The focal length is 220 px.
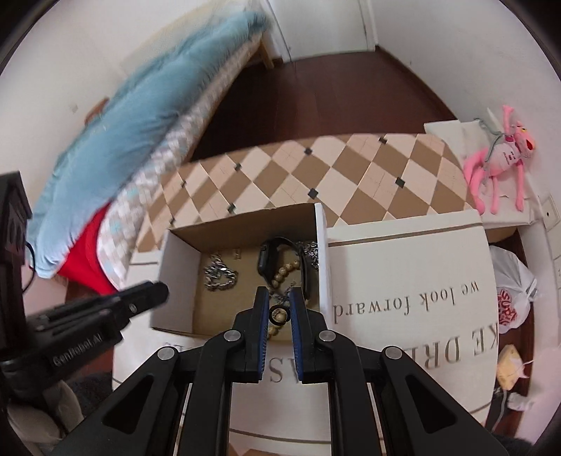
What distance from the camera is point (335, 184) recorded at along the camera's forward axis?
0.279 meters

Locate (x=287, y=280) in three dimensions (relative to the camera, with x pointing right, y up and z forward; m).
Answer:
(0.010, -0.046, 0.241)

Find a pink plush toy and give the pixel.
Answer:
[498,158]

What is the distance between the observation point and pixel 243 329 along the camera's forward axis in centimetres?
8.2

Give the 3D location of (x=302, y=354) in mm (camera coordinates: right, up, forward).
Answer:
(8, -41, 68)

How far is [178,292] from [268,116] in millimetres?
1266

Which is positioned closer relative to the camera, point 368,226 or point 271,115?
point 368,226

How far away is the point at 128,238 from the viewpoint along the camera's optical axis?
0.390 metres

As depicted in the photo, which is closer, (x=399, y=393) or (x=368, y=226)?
(x=399, y=393)

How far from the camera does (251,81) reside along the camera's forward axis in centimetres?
159.0

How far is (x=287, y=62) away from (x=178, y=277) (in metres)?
2.286

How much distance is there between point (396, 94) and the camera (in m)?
0.990

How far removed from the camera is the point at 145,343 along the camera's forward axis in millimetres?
262

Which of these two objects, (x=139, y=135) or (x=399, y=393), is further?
(x=139, y=135)

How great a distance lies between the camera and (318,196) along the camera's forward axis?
0.279 m

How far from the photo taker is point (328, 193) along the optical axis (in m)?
0.277

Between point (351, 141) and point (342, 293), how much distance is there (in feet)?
0.764

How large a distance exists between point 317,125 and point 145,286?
1.136 metres

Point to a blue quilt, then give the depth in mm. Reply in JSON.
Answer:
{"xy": [147, 115], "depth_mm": 411}
